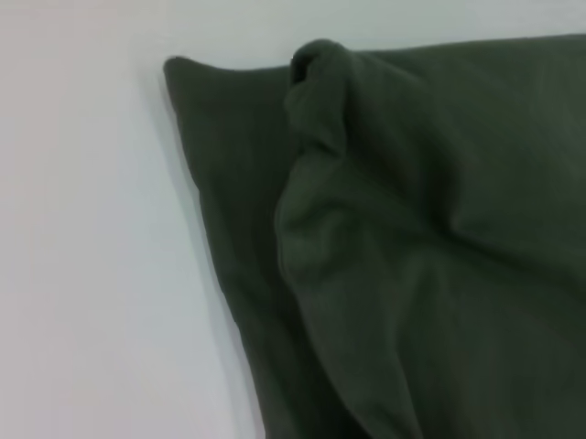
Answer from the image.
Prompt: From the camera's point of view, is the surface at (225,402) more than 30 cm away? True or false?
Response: False.

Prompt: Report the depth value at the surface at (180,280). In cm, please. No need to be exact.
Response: About 22 cm from the camera.

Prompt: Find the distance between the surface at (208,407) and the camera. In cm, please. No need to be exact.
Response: Around 20 cm.

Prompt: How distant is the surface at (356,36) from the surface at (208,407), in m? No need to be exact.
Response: About 0.21 m.

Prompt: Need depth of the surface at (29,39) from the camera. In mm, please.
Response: Close to 251 mm.

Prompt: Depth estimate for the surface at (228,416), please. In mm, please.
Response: It's about 198 mm away.

